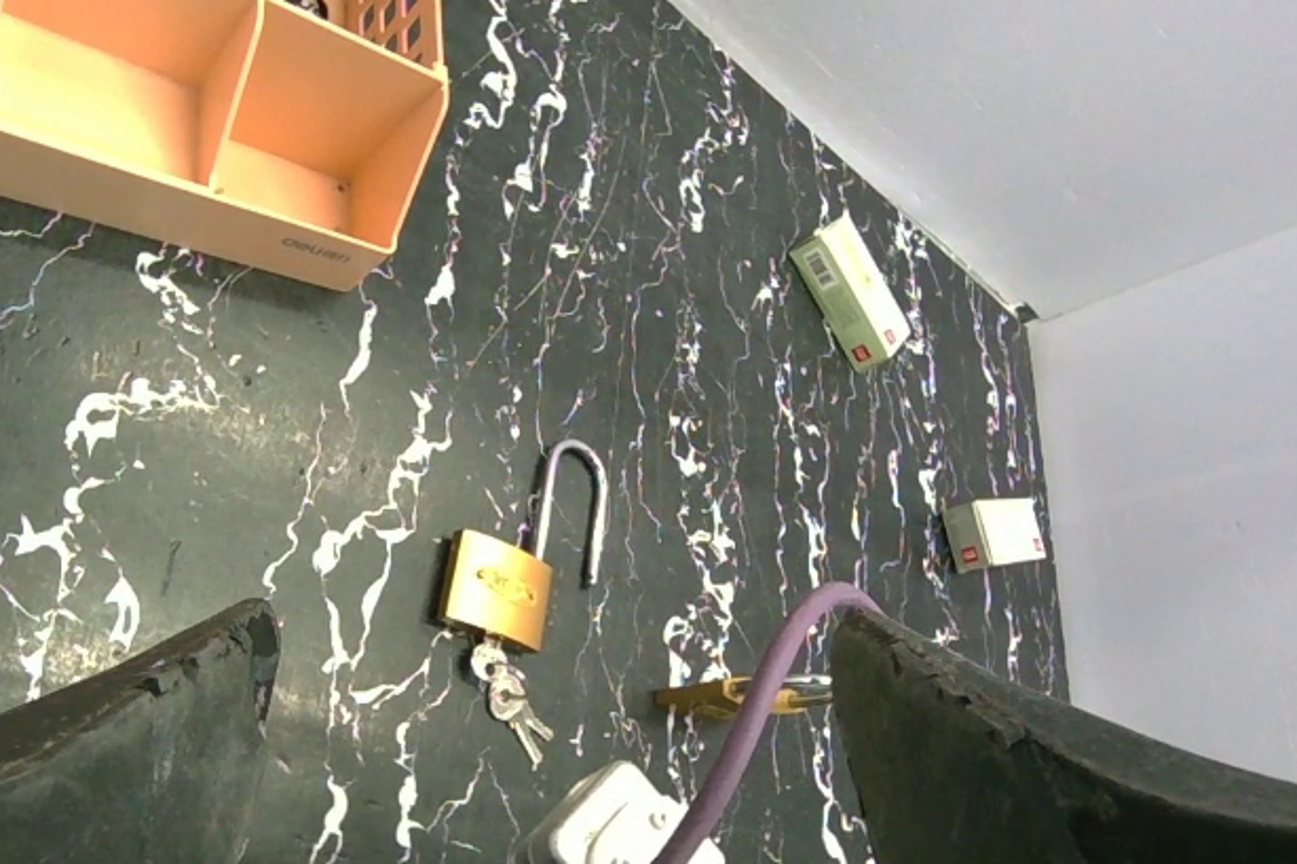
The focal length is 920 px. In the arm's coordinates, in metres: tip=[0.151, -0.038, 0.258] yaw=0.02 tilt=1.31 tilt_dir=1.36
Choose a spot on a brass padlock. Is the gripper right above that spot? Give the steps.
Brass padlock: at (501, 579)
Where the gripper would land: (114, 744)
Error right in the picture ~ 0.157 m
Error up in the picture ~ 0.087 m
Picture right, in the arm's axes = (cos(yaw), sin(yaw)) = (cos(0.02), sin(0.02)) = (1.000, 0.020)
Picture up, in the arm's axes = (-sin(yaw), cos(yaw)) = (-0.020, 1.000)
Move = error right * picture right + error up * picture up = 0.157 * (1.000, 0.020) + 0.087 * (-0.020, 1.000) = (0.155, 0.090) m
New position = tip + move = (0.151, -0.038) + (0.155, 0.090) = (0.306, 0.052) m
Distance to move = sqrt(0.155**2 + 0.090**2) = 0.179 m
Lined up (within 0.02 m)? 0.179 >= 0.02, so no
